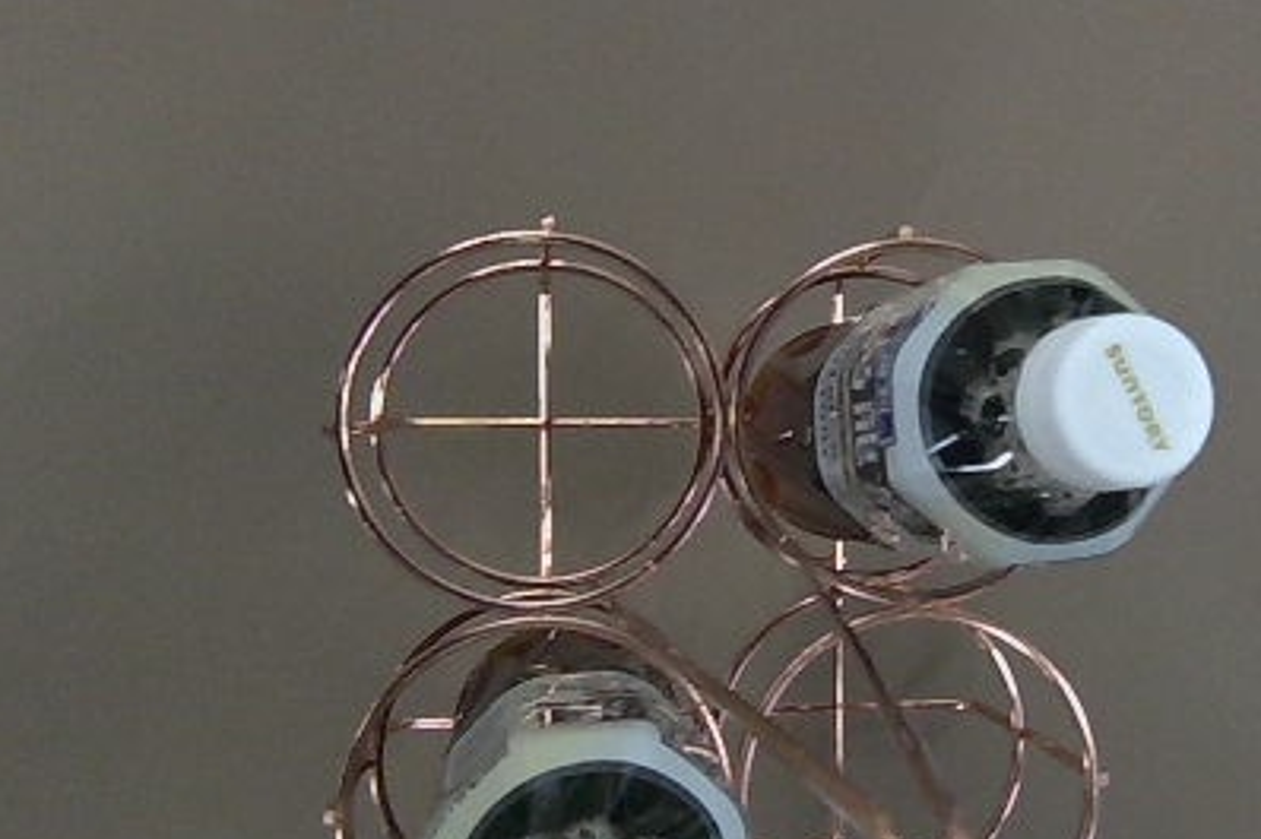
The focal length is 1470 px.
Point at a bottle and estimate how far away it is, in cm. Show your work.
Position in the image: (1002, 349)
Endpoints: (967, 268), (983, 562)
Apparent size = sqrt((983 - 967)^2 + (562 - 268)^2) = 294 px
Physical size ≈ 5.7 cm
Distance = focal length * physical size / apparent size = 1470 * 5.7 / 294 = 28.5 cm
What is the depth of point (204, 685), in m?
0.510
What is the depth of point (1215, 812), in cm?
55.4
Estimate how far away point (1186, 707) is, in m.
0.550
